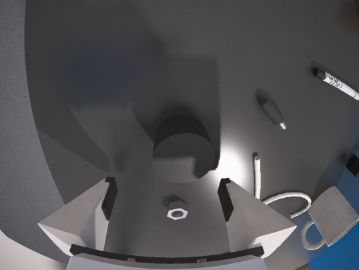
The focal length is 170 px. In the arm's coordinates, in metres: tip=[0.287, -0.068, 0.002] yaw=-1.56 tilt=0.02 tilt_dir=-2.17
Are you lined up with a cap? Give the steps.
Cap: pixel (352, 166)
Going straight down, the gripper lands at: (167, 175)
Offset right in the picture ≈ 0.282 m
Offset up in the picture ≈ -0.020 m (measured in the arm's xy plane; from this camera angle, the point appears above the landing spot)
Picture right, in the arm's axes = (cos(yaw), sin(yaw)) = (cos(-1.56), sin(-1.56)) = (0.011, -1.000)
Picture up, in the arm's axes = (-sin(yaw), cos(yaw)) = (1.000, 0.011)
Move = offset right × picture right + offset up × picture up = 0.282 × (0.011, -1.000) + (-0.020) × (1.000, 0.011) = (-0.017, -0.282) m
New position = tip + move = (0.287, -0.068) + (-0.017, -0.282) = (0.270, -0.350) m
Distance to move = √((-0.017)² + (-0.282)²) = 0.283 m
Lined up (within 0.02 m)? 0.283 ≥ 0.02, so no
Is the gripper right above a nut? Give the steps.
Nut: pixel (176, 207)
Going straight down, the gripper lands at: (167, 175)
Offset right in the picture ≈ 0.009 m
Offset up in the picture ≈ -0.035 m
Picture right, in the arm's axes = (cos(yaw), sin(yaw)) = (cos(-1.56), sin(-1.56)) = (0.011, -1.000)
Picture up, in the arm's axes = (-sin(yaw), cos(yaw)) = (1.000, 0.011)
Move = offset right × picture right + offset up × picture up = 0.009 × (0.011, -1.000) + (-0.035) × (1.000, 0.011) = (-0.035, -0.009) m
New position = tip + move = (0.287, -0.068) + (-0.035, -0.009) = (0.252, -0.077) m
Distance to move = √((-0.035)² + (-0.009)²) = 0.036 m
Lined up (within 0.02 m)? 0.036 ≥ 0.02, so no
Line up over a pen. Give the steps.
Pen: pixel (335, 83)
Going straight down, the gripper lands at: (167, 175)
Offset right in the picture ≈ 0.153 m
Offset up in the picture ≈ 0.093 m
Picture right, in the arm's axes = (cos(yaw), sin(yaw)) = (cos(-1.56), sin(-1.56)) = (0.011, -1.000)
Picture up, in the arm's axes = (-sin(yaw), cos(yaw)) = (1.000, 0.011)
Move = offset right × picture right + offset up × picture up = 0.153 × (0.011, -1.000) + 0.093 × (1.000, 0.011) = (0.095, -0.152) m
New position = tip + move = (0.287, -0.068) + (0.095, -0.152) = (0.382, -0.220) m
Distance to move = √(0.095² + (-0.152)²) = 0.179 m
Lined up before moving (within 0.02 m)? 0.179 ≥ 0.02, so no
